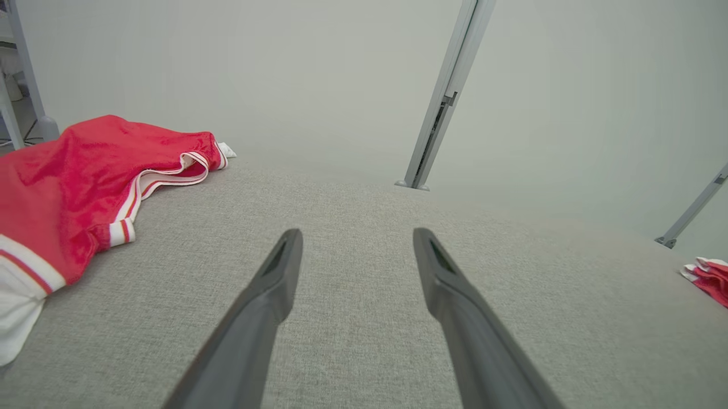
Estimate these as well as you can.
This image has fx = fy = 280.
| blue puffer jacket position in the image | No blue puffer jacket in view |
| lens-to-loose garment near x=69, y=187 distance | 25.3 centimeters |
| lens-to-point at x=352, y=108 distance | 70.8 centimeters |
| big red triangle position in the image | Not in this picture |
